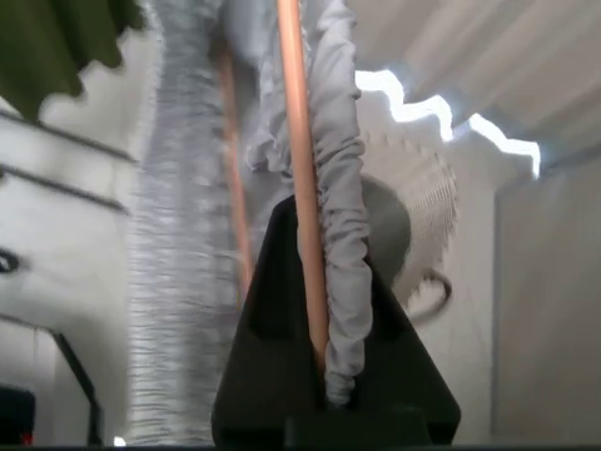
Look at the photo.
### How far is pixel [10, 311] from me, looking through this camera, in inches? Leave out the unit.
35.1

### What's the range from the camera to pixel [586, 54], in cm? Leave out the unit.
118.6

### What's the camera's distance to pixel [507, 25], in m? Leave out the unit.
1.155

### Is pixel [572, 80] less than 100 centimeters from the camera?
no

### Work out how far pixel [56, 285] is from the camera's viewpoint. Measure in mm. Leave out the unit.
943

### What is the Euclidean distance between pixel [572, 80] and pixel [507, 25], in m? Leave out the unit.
0.309

